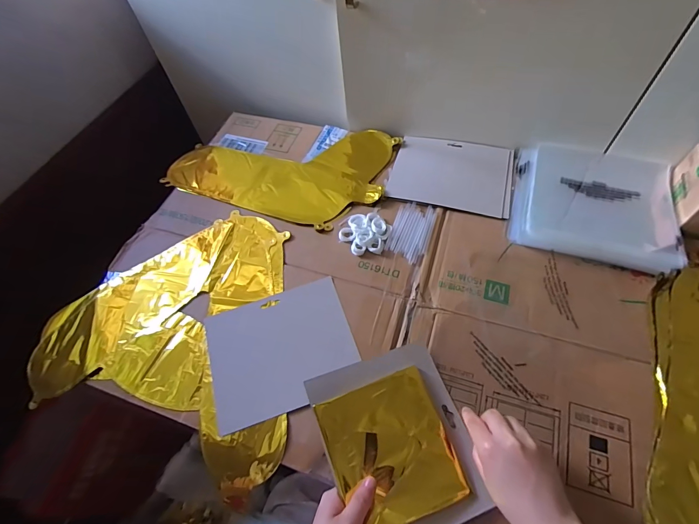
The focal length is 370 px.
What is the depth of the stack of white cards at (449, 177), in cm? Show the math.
Endpoints: (392, 165), (512, 185)
True span ≈ 21.3 cm
Span in pixels = √((512 - 392)² + (185 - 165)²) = 122 px
Distance from the camera = focal length · true span / span in pixels = 370 · 21.3 / 122 = 64.6 cm
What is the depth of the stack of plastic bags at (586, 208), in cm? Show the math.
Endpoints: (512, 196), (679, 225)
True span ≈ 26.6 cm
Span in pixels = √((679 - 512)² + (225 - 196)²) = 169 px
Distance from the camera = focal length · true span / span in pixels = 370 · 26.6 / 169 = 58.2 cm
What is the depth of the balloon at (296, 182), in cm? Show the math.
Endpoints: (161, 182), (391, 159)
True span ≈ 43.1 cm
Span in pixels = √((391 - 161)² + (182 - 159)²) = 231 px
Distance from the camera = focal length · true span / span in pixels = 370 · 43.1 / 231 = 69.0 cm
